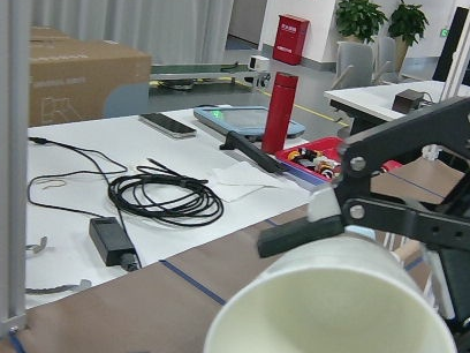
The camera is 41.5 centimetres above the table.
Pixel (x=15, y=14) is 34.1 centimetres above the table.
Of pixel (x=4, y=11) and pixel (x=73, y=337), pixel (x=4, y=11) is higher.
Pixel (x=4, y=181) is 18.9 centimetres above the table.
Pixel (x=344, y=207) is 33.3 centimetres above the table.
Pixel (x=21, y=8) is 34.6 centimetres above the table.
